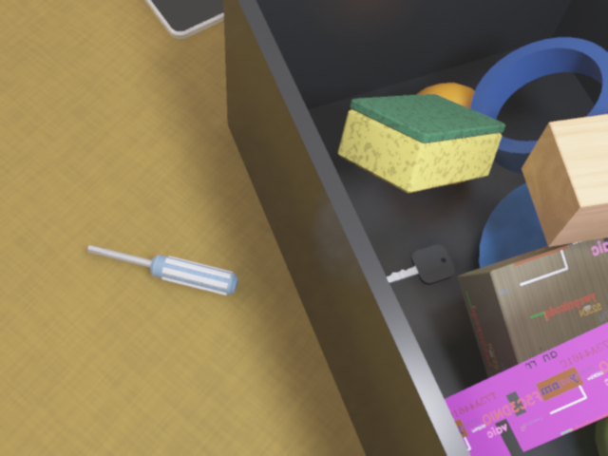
distance from camera to the screwdriver at (180, 271) (centimeters)?
approximately 54.2 cm
dist the screwdriver at (180, 271) to the sponge at (419, 141) (centimeters)?
approximately 20.1 cm
Give the range difference of the key at (427, 266) relative to the sponge at (419, 141). (in centimeters)
approximately 13.5 cm
